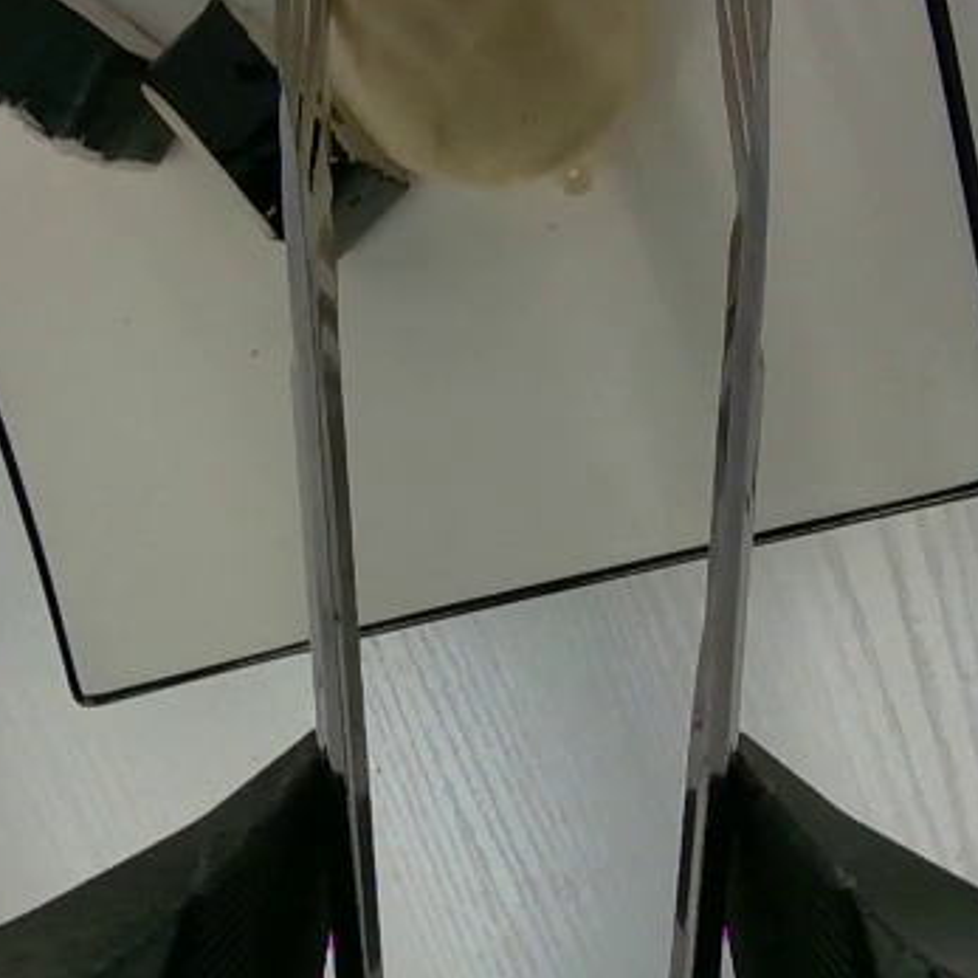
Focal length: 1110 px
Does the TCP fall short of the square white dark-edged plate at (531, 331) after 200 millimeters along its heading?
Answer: No.
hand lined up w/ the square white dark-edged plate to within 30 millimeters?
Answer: Yes.
